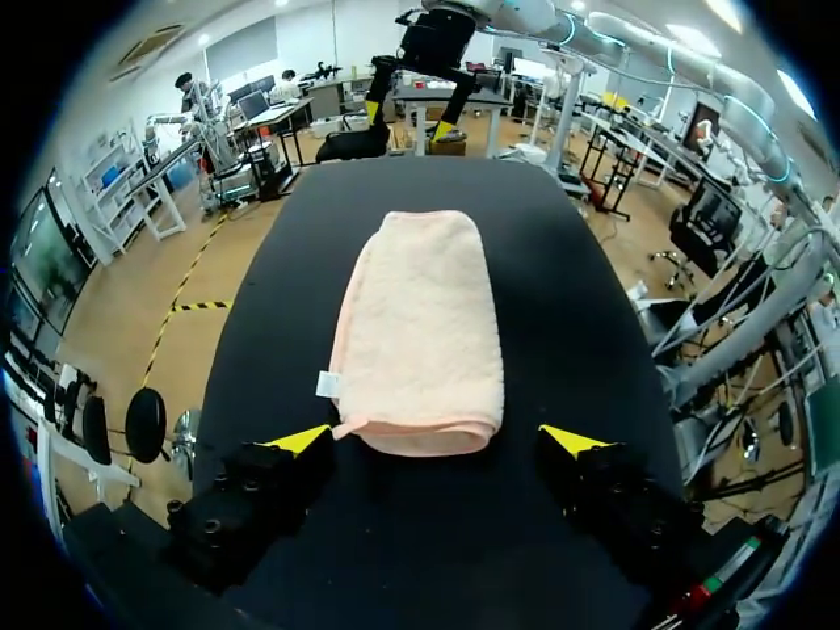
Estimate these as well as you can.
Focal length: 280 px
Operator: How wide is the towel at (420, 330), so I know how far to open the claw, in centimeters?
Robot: roughly 19.6 cm
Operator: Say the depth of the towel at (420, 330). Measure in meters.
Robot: roughly 0.316 m
